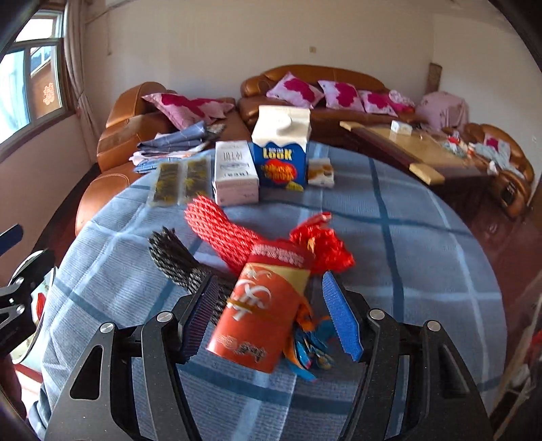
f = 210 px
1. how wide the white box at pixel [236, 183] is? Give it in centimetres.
5.3 cm
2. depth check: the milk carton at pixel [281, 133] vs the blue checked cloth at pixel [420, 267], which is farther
The milk carton
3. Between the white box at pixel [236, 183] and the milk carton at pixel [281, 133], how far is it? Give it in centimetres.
8.3 cm
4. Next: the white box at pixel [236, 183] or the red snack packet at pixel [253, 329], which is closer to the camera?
The red snack packet
